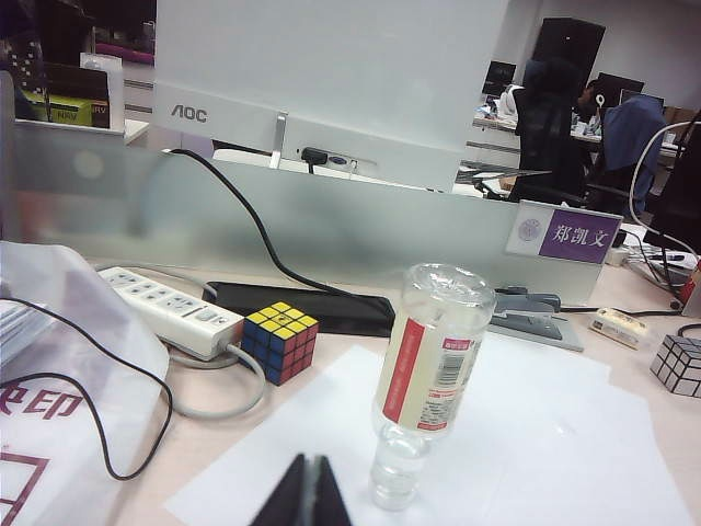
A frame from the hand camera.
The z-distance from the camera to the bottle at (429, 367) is 338 millimetres.
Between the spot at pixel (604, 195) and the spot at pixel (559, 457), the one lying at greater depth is the spot at pixel (604, 195).
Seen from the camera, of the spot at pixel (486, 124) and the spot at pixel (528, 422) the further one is the spot at pixel (486, 124).
